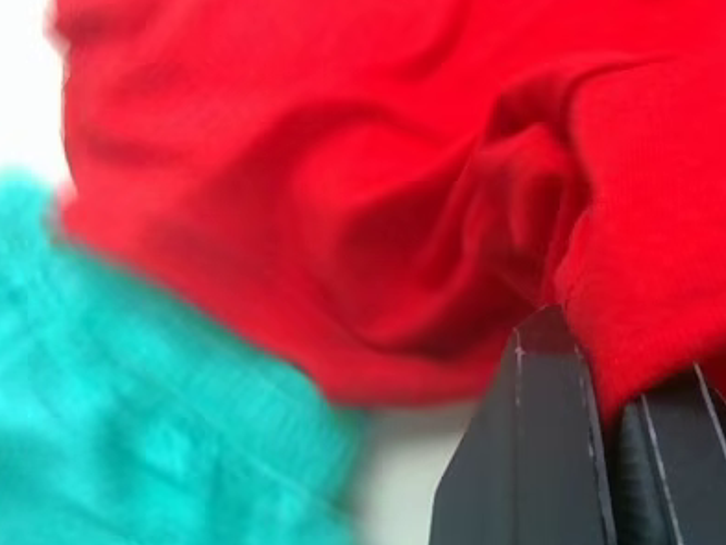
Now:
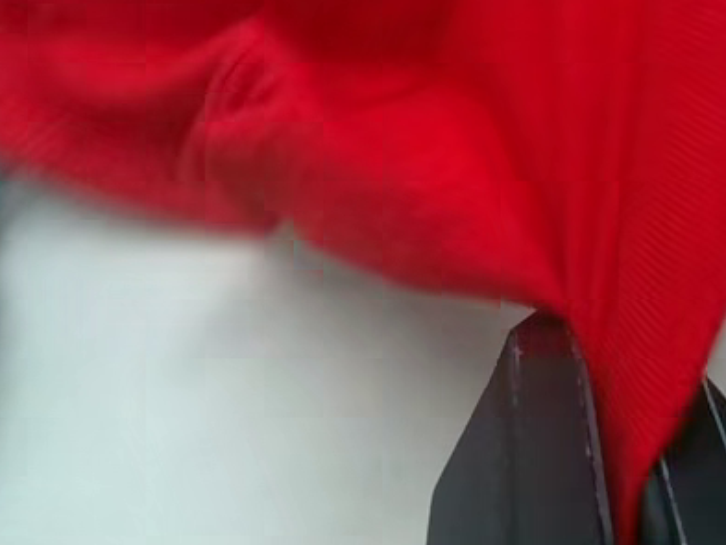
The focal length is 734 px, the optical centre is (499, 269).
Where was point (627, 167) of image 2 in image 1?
moved
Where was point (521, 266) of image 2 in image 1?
moved
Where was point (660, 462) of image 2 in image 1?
on the gripper
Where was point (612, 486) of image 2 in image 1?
on the gripper
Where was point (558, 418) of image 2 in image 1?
on the gripper
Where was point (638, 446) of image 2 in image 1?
on the gripper
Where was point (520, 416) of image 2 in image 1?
on the gripper
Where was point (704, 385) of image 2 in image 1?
on the gripper
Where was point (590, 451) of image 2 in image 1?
on the gripper
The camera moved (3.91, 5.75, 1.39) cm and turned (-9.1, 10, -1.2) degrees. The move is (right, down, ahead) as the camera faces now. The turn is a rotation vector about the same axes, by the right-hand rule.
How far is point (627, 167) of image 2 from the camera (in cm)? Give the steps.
In image 1: it moved, so can't triangulate
Depth by eye: about 7.7 cm
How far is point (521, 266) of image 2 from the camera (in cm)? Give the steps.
In image 1: it moved, so can't triangulate
Depth by eye: about 8.9 cm
